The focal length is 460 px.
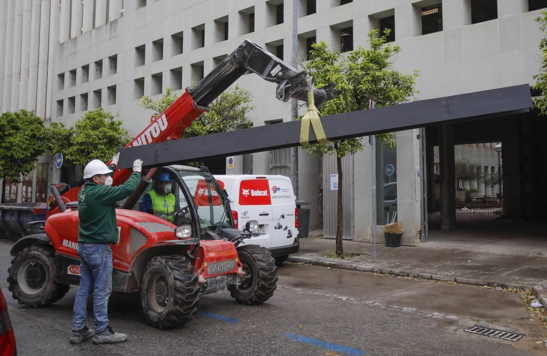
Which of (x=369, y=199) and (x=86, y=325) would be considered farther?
(x=369, y=199)

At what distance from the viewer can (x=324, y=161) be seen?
16.5m

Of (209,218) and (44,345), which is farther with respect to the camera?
(209,218)

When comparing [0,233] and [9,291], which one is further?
[0,233]

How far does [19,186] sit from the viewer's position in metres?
36.1

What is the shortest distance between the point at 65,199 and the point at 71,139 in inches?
783

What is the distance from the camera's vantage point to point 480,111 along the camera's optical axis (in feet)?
10.8

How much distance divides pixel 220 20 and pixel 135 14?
7105 millimetres

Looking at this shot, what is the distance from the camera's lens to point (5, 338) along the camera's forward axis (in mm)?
2530

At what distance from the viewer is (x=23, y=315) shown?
6177 millimetres

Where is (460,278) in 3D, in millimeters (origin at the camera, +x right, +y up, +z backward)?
(3711, -1990, -9136)

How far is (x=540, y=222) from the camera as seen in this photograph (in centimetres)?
2261

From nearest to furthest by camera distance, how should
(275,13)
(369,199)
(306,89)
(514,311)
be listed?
(306,89) → (514,311) → (369,199) → (275,13)

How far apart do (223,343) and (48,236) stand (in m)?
3.20

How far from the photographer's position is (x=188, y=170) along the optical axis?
21.7 feet

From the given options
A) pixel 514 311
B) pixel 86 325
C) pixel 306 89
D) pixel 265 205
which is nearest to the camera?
pixel 306 89

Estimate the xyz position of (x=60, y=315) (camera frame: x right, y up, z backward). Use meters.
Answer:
(-2.87, -1.86, -6.24)

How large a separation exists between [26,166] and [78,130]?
5.58m

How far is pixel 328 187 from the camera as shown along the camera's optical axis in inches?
634

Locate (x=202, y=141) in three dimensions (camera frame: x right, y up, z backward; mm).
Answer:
(-727, 378, -4720)

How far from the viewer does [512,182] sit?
25.4 m

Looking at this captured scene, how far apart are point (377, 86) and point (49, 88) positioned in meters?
29.2

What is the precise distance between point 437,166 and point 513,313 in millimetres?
37677
